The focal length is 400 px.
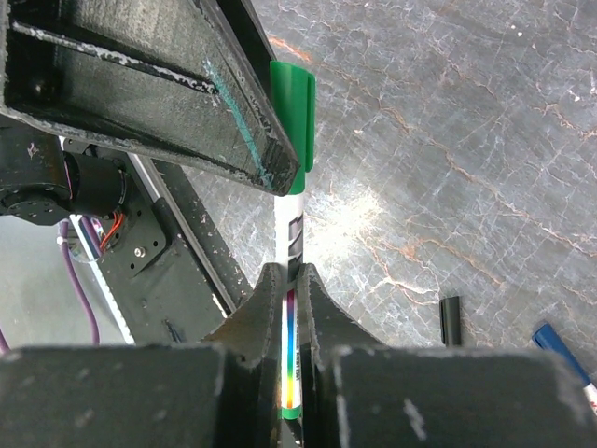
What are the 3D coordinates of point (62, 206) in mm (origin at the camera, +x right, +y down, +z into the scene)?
(-209, -15, 352)

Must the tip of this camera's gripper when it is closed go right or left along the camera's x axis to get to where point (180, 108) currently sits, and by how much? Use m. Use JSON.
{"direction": "left", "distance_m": 0.032}

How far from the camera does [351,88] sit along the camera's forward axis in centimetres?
33.8

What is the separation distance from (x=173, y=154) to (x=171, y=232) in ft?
1.023

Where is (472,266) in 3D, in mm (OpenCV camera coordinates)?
(126, 31, 292)

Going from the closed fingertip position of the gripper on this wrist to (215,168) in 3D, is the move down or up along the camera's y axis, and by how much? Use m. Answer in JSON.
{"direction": "up", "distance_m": 0.034}

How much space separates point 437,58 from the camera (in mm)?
309

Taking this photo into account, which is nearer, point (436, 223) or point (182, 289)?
point (436, 223)

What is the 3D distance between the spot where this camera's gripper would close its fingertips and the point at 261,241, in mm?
222

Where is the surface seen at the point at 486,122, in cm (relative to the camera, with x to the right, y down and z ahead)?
(13.6, -7.3, 29.2)

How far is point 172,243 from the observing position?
0.412m

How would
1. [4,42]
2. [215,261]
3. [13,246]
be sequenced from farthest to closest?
[13,246]
[215,261]
[4,42]

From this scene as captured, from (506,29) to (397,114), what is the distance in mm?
94

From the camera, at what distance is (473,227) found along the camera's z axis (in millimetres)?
293

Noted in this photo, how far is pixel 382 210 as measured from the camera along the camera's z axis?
1.057 ft

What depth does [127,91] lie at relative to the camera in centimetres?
11.3

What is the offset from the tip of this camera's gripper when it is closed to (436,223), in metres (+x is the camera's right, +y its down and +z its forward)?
(0.106, -0.018, 0.155)

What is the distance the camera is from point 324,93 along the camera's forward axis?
0.349 m

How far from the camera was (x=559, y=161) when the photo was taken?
272mm

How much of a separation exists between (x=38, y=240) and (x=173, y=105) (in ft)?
1.626

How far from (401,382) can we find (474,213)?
0.944 ft

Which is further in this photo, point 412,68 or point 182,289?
point 182,289

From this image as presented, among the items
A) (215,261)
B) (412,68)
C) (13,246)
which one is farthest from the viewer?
(13,246)

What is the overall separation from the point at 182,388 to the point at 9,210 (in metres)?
0.371

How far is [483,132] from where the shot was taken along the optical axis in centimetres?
29.3

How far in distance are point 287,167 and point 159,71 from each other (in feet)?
0.145
